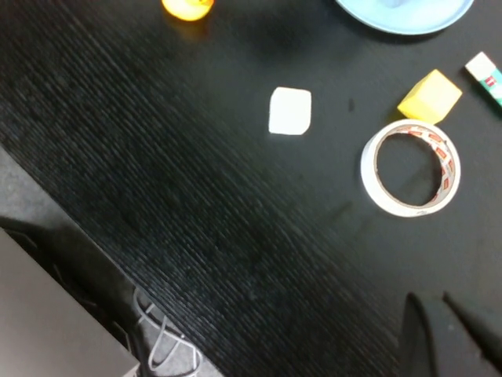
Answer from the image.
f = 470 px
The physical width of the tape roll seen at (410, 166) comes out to 9.5 cm.
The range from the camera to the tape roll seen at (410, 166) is 46.8 cm.
